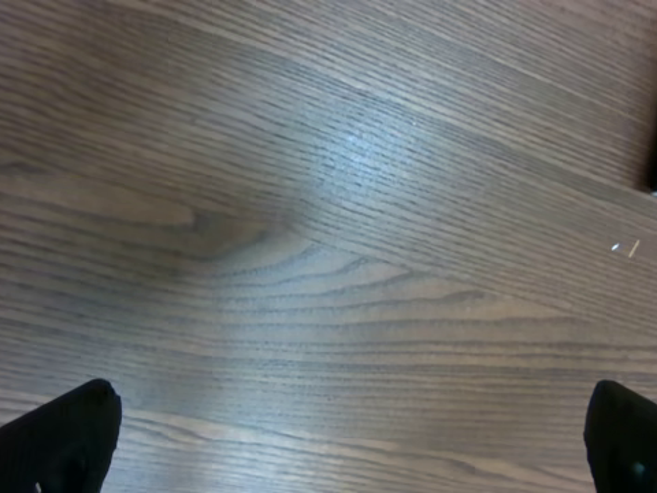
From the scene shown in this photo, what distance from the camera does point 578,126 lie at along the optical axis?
0.913 feet

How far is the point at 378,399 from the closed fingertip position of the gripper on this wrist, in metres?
0.21

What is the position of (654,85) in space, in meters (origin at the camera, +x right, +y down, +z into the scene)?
(0.216, -0.106, 0.283)

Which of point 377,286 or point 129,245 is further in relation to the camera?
point 377,286

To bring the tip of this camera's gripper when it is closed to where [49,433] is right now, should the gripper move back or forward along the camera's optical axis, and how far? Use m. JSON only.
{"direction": "back", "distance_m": 0.022}

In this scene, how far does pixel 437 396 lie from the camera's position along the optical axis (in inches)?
11.95

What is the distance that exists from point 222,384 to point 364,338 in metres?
0.09

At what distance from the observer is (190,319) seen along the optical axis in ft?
0.84

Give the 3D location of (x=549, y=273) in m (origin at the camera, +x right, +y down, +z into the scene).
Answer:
(0.152, 0.018, 0.300)

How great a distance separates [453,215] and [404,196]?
3.5 cm

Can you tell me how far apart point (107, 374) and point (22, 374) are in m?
0.04

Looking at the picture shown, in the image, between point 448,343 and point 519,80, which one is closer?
point 519,80

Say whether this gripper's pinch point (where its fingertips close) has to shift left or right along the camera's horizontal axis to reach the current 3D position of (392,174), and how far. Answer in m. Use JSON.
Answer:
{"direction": "right", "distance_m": 0.035}

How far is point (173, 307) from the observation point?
252 millimetres

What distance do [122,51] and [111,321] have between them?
0.14m

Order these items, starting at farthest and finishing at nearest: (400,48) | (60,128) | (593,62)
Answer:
(593,62), (400,48), (60,128)

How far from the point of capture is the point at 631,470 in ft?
0.25

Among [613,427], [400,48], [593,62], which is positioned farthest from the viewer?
[593,62]

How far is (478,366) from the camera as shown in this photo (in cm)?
30.5

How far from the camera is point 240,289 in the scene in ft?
0.85

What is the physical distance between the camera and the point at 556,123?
275mm

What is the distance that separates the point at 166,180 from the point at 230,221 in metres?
0.04

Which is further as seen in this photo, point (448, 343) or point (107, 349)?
point (448, 343)

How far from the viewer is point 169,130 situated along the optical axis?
9.10 inches

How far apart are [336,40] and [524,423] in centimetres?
29.6

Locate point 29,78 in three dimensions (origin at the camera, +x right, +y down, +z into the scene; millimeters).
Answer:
(-141, -79, 214)

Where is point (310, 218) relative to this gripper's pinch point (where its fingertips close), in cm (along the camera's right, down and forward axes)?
(-1.3, -5.0, 16.1)
